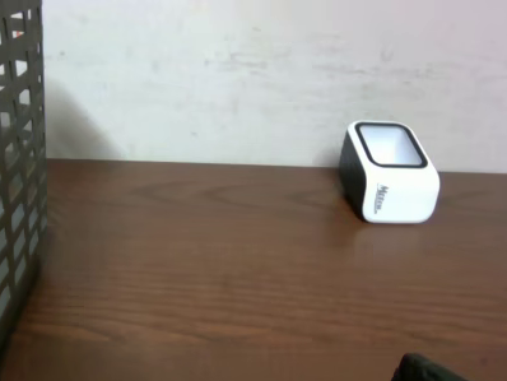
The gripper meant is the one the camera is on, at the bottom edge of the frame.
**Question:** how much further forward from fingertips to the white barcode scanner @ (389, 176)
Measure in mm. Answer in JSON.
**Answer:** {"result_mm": 376}

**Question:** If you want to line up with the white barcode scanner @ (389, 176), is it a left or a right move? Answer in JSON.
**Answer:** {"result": "right"}

